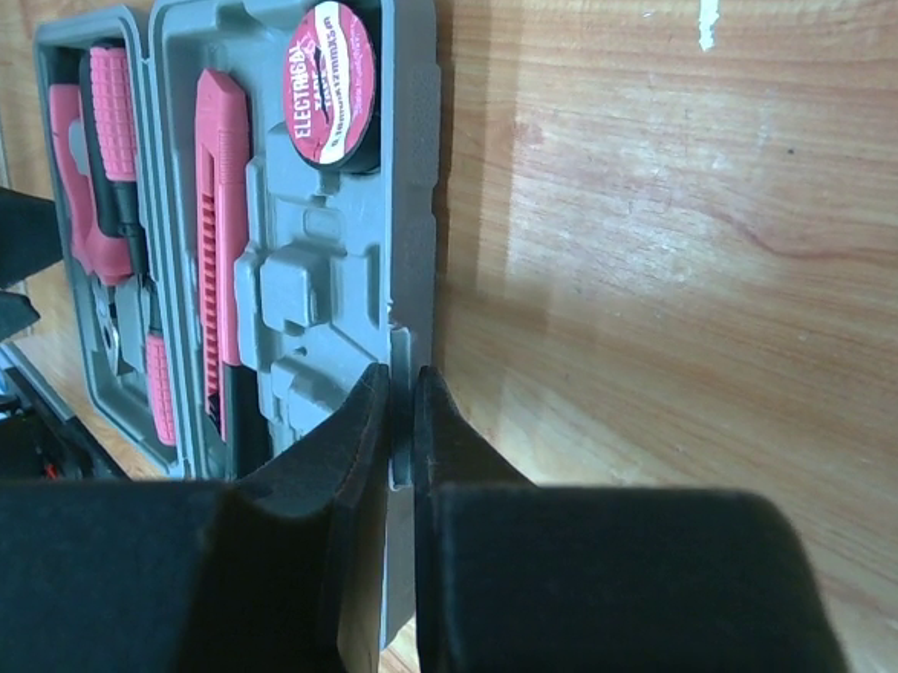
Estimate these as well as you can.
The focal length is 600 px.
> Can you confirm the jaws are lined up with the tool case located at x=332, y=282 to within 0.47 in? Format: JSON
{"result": false}
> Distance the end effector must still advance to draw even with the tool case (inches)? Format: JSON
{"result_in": 1.5}
